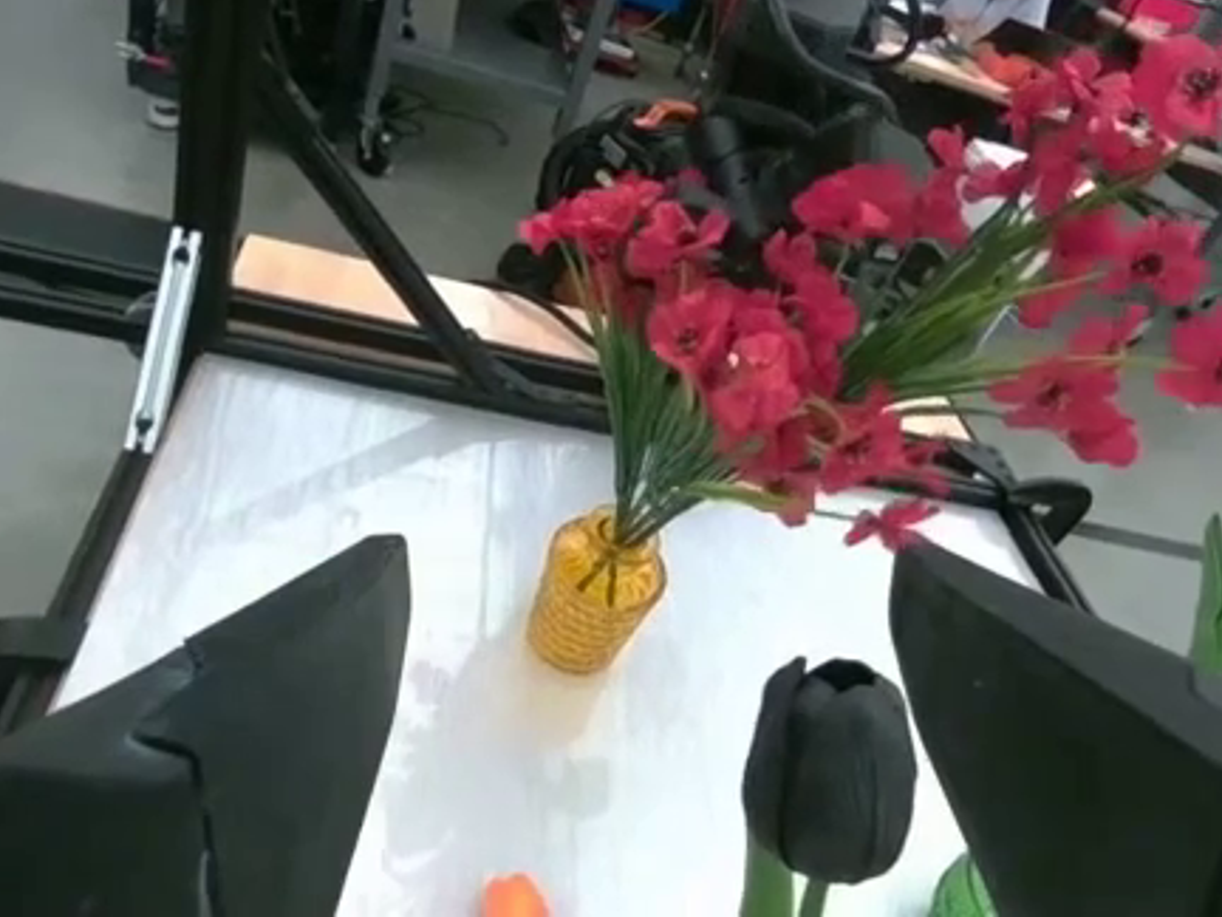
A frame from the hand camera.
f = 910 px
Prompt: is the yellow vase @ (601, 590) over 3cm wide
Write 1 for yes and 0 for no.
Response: 1

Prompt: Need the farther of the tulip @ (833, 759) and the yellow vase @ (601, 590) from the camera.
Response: the yellow vase

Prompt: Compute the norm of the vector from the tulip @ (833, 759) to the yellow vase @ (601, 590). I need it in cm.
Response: roughly 35.2cm

